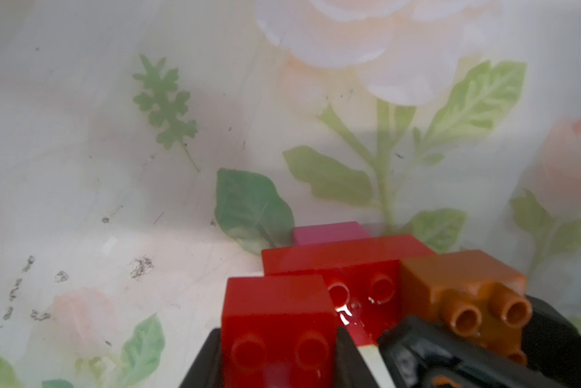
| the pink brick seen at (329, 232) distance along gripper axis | 0.051 m |
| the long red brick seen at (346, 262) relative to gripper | right by 0.024 m, up by 0.011 m, forward by 0.024 m |
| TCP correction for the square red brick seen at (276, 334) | left by 0.001 m, up by 0.018 m |
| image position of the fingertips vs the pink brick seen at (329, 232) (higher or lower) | lower |
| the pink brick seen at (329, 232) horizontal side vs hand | right |
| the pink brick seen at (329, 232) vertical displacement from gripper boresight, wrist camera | up by 0.003 m |
